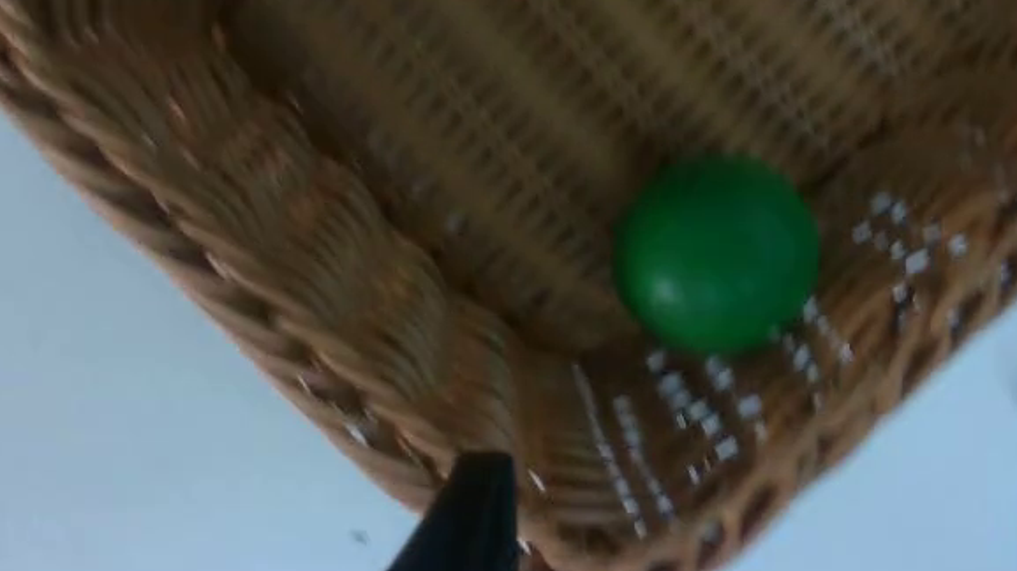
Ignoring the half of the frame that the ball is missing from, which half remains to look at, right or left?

right

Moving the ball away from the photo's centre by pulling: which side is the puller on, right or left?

right

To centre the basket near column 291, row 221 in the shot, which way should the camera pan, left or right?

left

